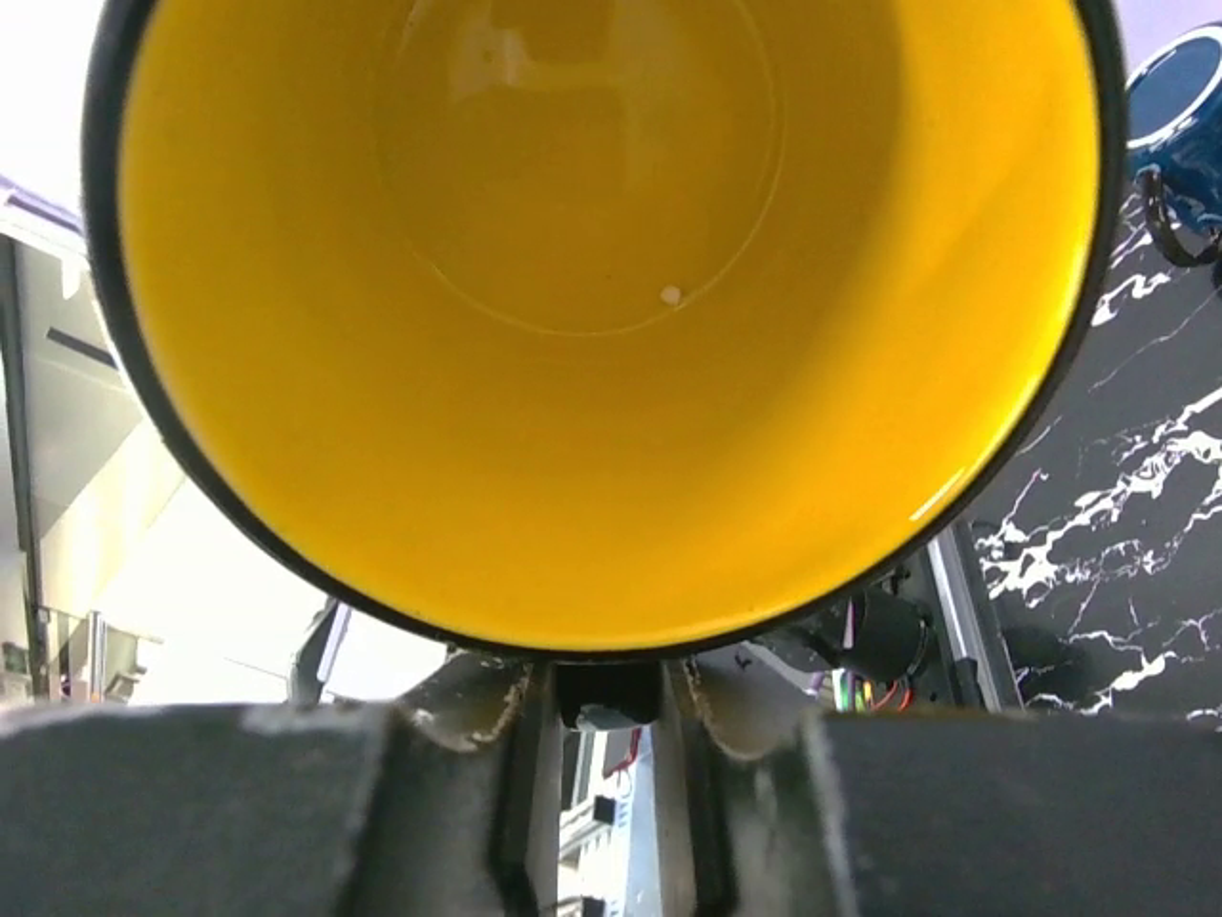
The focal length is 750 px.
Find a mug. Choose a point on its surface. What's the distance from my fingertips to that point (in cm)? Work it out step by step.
Where the fingertips would meet: pixel (609, 564), depth ≈ 14.9 cm
Mug: pixel (1173, 90), depth ≈ 41.1 cm
Forward = object depth − fingertip depth = 41.1 − 14.9 = 26.2 cm
Right of the fingertips ≈ 31.0 cm
Down from the fingertips ≈ -22.8 cm
Distance = √(forward² + right² + down²) = √(26.2² + 31.0² + (-22.8)²) = 46.6 cm
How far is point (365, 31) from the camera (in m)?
0.095
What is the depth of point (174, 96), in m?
0.068
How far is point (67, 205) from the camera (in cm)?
70.6
